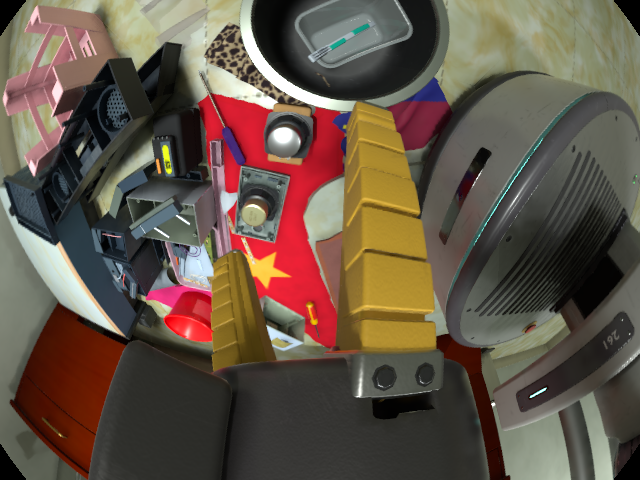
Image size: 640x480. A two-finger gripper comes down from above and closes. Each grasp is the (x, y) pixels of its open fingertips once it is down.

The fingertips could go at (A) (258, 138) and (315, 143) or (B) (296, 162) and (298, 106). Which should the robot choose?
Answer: A

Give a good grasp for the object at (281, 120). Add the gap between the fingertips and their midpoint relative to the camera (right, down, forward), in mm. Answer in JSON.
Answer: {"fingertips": [[259, 137], [315, 141]], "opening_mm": 86, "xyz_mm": [-50, -153, 320]}

